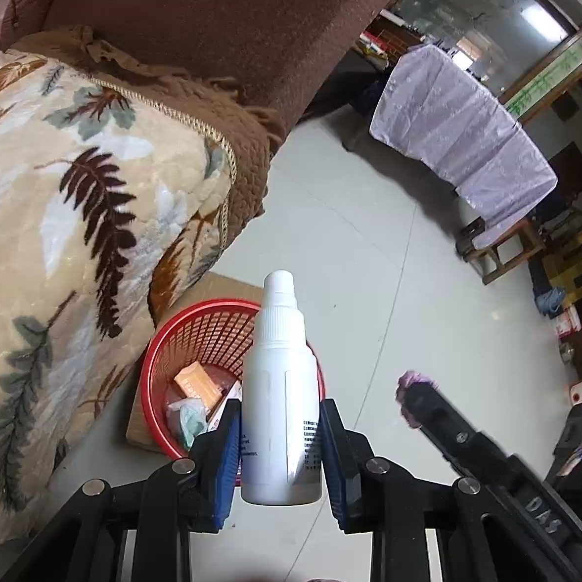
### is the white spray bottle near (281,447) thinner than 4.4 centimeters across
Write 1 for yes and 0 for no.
1

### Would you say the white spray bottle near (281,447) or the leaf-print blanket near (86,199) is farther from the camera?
leaf-print blanket

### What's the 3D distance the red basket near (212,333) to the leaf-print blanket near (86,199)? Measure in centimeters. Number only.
24.1

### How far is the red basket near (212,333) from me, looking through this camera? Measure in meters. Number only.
0.399

